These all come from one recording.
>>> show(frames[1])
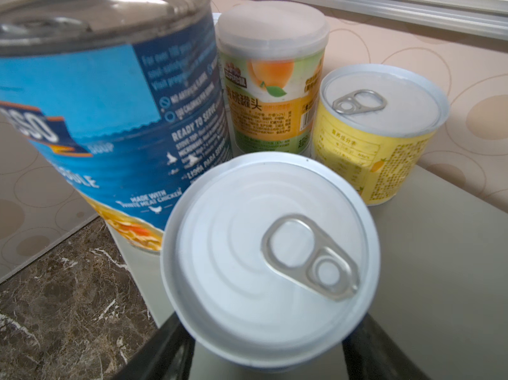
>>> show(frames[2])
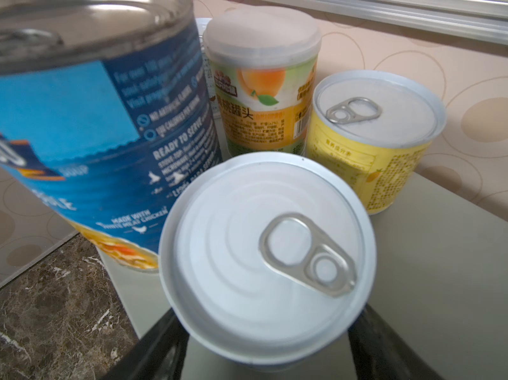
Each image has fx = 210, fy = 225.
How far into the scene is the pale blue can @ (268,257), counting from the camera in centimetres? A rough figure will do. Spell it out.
Seven centimetres.
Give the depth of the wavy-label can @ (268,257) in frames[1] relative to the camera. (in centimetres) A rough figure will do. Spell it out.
Seven centimetres.
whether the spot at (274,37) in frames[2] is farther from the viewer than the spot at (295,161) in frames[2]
Yes.
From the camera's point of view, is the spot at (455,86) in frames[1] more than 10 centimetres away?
Yes.
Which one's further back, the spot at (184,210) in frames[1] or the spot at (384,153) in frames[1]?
The spot at (384,153) in frames[1].
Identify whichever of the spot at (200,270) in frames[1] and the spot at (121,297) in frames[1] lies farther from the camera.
The spot at (121,297) in frames[1].
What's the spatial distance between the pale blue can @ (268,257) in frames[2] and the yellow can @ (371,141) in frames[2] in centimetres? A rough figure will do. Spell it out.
Eight centimetres.
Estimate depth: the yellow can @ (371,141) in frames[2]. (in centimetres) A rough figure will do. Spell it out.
Ten centimetres.
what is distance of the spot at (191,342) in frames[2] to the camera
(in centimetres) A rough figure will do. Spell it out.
Eleven centimetres.
